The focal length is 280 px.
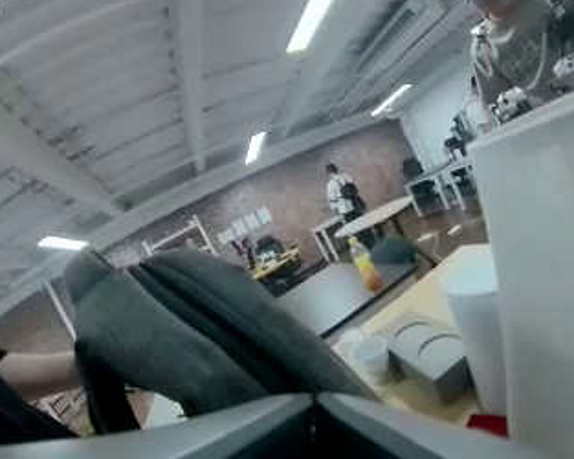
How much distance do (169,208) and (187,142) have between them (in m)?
1.284

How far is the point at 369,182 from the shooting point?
5493 mm

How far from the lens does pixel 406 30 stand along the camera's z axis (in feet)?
10.776

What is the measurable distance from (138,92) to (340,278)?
2.743 m

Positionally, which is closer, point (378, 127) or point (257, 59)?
point (257, 59)

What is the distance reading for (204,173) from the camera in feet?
16.597

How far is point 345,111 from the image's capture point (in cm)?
536.6

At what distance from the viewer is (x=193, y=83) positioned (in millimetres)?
2666

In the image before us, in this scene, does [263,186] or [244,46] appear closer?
[244,46]

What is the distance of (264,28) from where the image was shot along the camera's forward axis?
2.641 meters

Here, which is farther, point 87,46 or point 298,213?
point 298,213

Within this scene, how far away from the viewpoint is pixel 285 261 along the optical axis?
12.472ft

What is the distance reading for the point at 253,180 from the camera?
17.047 ft

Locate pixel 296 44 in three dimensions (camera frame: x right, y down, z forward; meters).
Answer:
(0.056, -1.680, 2.284)

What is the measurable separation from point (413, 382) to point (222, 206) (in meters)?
4.869

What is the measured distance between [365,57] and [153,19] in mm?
3328

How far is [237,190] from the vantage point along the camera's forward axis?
5.131 meters

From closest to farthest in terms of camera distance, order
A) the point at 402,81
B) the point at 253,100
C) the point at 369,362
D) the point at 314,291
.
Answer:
the point at 369,362 → the point at 314,291 → the point at 253,100 → the point at 402,81

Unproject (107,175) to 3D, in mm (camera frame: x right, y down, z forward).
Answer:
(-2623, -810, 3700)

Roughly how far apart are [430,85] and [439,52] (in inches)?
30.71

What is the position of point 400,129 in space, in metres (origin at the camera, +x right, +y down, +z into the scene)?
(2.465, -2.243, 5.628)

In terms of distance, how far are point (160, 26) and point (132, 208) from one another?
137.34 inches

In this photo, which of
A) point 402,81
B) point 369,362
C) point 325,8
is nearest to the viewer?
point 369,362
